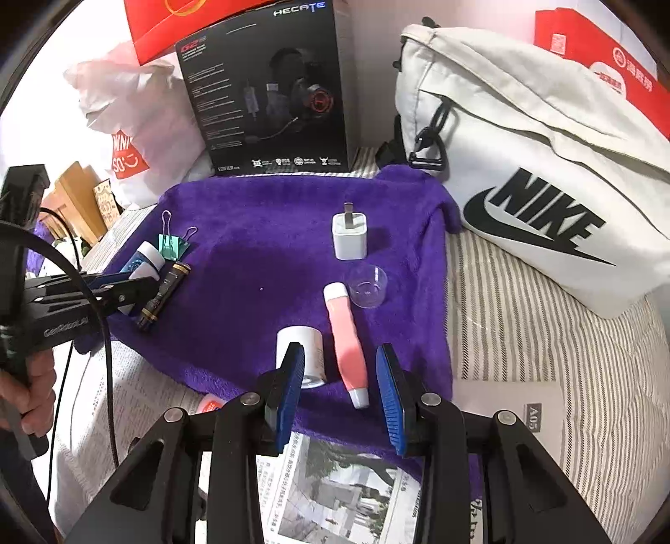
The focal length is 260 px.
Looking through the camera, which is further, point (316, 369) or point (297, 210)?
point (297, 210)

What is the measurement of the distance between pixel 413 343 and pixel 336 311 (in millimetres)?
54

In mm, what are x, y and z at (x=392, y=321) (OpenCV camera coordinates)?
(36, 26, 176)

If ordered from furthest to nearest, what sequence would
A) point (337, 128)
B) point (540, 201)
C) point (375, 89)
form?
point (375, 89), point (337, 128), point (540, 201)

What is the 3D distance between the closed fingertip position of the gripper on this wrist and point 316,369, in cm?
2.0

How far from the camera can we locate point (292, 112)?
25.0cm

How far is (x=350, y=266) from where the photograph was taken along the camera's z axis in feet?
0.684

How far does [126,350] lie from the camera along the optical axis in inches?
7.15

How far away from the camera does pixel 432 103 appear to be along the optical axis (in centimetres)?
16.1

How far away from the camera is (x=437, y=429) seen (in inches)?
2.39

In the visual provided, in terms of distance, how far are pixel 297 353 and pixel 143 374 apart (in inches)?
6.83

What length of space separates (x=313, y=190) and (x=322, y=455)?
8.91 inches

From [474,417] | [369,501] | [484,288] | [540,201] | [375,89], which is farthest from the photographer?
[375,89]

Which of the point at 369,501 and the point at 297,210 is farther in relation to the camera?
the point at 297,210

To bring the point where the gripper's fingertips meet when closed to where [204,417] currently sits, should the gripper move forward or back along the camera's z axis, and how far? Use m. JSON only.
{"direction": "back", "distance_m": 0.060}

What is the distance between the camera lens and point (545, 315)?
0.547ft

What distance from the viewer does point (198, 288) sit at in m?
0.211

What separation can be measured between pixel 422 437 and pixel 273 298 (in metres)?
0.158

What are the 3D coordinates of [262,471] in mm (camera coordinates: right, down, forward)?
(-49, 117, 125)

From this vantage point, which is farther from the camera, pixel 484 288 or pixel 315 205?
pixel 315 205

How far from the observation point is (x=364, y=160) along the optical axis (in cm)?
33.0

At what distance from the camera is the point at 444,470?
1.82 inches

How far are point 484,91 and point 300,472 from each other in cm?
30.3

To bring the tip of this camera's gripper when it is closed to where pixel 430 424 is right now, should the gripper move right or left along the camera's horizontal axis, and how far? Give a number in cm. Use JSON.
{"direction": "right", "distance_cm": 2.6}

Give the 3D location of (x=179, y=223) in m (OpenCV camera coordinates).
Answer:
(-0.204, -0.077, 0.275)

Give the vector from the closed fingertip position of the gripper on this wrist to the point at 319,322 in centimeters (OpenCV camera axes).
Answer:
(-1.6, -0.9, 5.1)

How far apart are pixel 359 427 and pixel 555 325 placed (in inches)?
7.19
